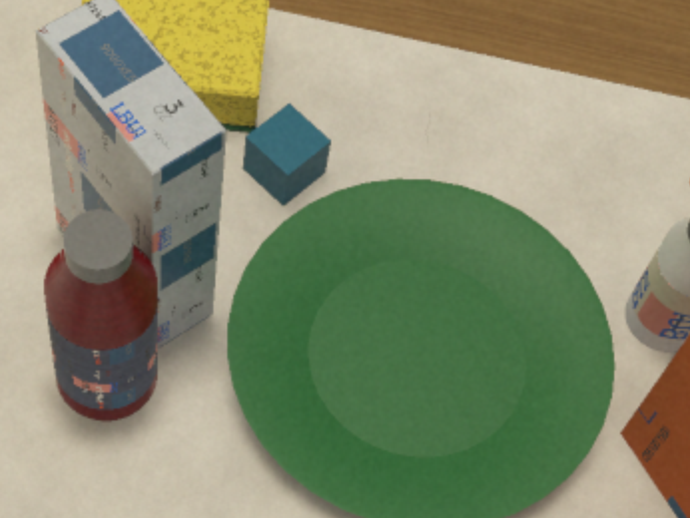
* **the bottle at (x=102, y=317) z-depth:** 702 millimetres
* **the surface at (x=659, y=393) z-depth:** 768 millimetres
* **the surface at (x=543, y=495) z-depth:** 783 millimetres
* **the box at (x=134, y=150) z-depth:** 667 millimetres
* **the surface at (x=46, y=295) z-depth:** 713 millimetres
* **the surface at (x=413, y=246) z-depth:** 855 millimetres
* **the surface at (x=367, y=10) vs the surface at (x=10, y=222) nearer:** the surface at (x=10, y=222)
* **the surface at (x=671, y=295) distance from lens:** 802 millimetres
